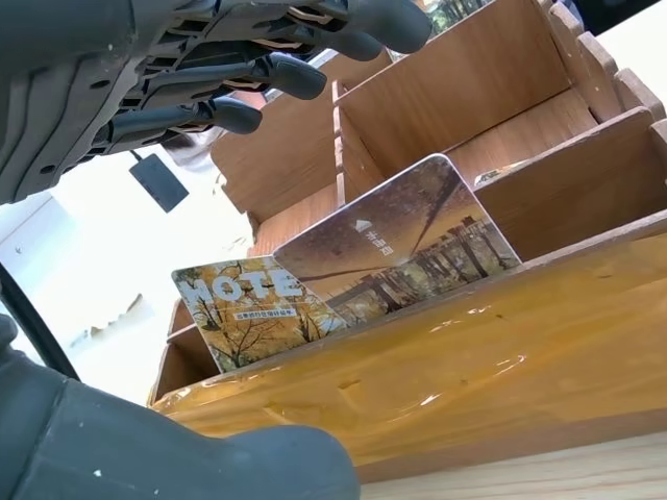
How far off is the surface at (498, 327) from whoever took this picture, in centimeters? 13
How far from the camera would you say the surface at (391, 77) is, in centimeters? 22
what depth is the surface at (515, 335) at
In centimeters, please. 13
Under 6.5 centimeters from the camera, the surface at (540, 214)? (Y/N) N
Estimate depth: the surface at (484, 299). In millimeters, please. 123
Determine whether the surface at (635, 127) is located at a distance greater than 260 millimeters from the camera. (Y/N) N
